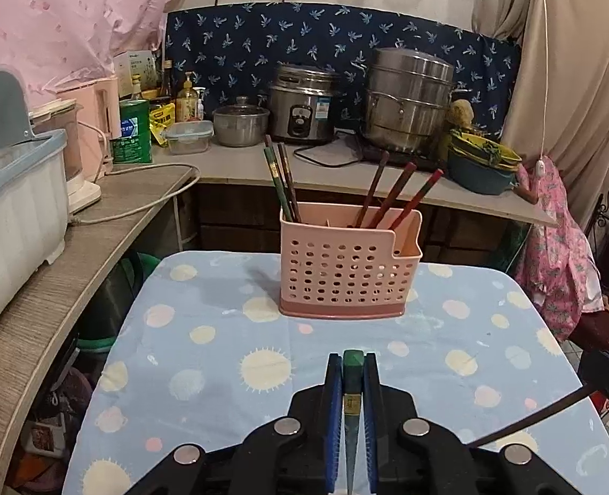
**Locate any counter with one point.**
(202, 358)

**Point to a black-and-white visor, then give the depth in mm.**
I don't see the black-and-white visor anywhere in the frame.

